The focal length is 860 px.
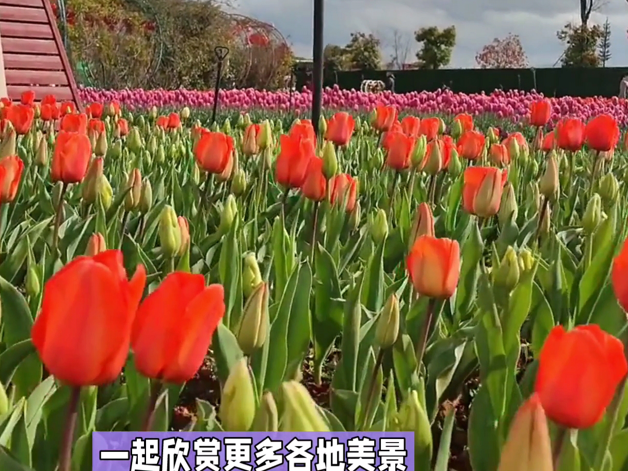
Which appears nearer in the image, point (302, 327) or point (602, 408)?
point (602, 408)

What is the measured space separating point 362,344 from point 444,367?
0.53 feet

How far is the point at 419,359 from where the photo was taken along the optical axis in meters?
1.53

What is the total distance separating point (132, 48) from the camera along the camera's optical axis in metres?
19.1

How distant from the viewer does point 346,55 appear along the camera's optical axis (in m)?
41.7

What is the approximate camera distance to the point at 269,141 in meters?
3.33

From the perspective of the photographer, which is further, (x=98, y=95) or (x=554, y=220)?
(x=98, y=95)

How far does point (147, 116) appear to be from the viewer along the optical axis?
27.2ft

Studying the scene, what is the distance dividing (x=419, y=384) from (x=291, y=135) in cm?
147

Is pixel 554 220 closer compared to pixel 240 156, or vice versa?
pixel 554 220

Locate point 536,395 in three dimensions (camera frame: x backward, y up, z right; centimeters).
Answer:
(-83, -15, 21)

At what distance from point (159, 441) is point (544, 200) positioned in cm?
233

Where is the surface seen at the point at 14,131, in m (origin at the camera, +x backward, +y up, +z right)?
(-3.33, 0.41, -1.18)

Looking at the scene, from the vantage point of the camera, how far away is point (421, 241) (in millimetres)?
1443

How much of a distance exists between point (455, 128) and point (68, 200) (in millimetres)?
2601

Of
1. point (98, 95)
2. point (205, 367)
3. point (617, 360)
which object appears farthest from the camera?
point (98, 95)

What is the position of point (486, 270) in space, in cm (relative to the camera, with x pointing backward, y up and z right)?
(-223, -9, 44)

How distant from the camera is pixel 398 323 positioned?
4.66 feet

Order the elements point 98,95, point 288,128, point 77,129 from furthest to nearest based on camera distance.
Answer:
1. point 98,95
2. point 288,128
3. point 77,129

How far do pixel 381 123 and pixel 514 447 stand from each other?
3.65 meters

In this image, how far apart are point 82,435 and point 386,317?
51cm

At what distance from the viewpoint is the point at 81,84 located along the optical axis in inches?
680

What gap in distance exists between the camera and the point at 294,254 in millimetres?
2153
